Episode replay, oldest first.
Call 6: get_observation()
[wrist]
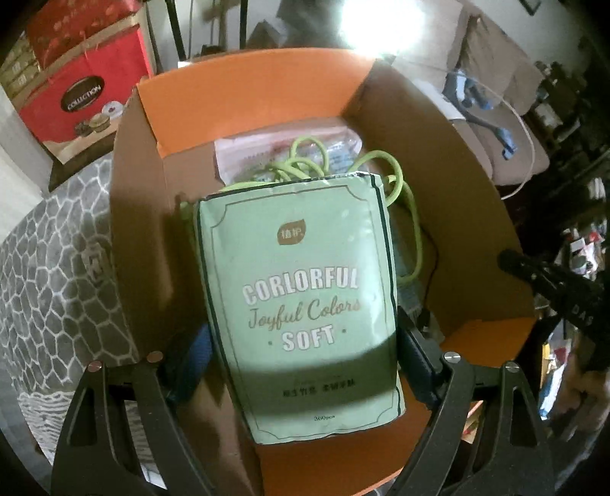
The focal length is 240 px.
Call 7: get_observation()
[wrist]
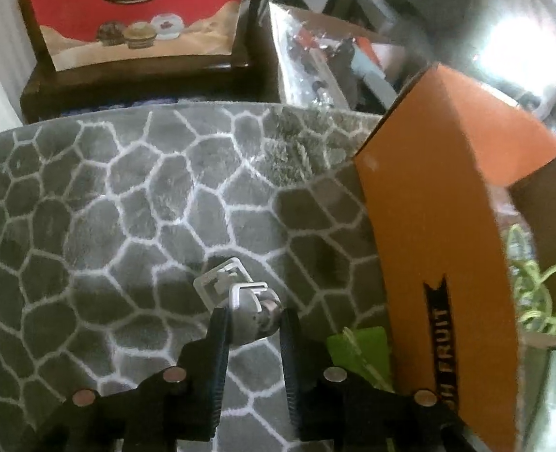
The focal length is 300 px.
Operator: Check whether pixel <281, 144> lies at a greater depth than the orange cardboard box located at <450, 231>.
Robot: yes
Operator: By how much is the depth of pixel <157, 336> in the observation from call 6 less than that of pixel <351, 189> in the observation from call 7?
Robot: 99 mm
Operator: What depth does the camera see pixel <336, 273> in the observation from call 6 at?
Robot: 87 mm
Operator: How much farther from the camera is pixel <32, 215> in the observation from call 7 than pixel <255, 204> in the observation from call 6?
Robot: 43 mm
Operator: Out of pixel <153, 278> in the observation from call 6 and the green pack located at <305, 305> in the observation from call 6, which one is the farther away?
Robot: pixel <153, 278> in the observation from call 6
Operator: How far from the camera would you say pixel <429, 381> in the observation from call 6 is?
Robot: 63 mm
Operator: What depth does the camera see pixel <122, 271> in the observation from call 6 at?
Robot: 84 mm
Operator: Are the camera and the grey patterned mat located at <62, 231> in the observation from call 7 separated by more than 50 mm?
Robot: yes
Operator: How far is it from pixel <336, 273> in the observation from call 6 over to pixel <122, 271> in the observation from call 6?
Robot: 95 mm
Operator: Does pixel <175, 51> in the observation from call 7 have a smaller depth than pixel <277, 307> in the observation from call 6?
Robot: no
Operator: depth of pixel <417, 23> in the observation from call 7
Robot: 581 mm
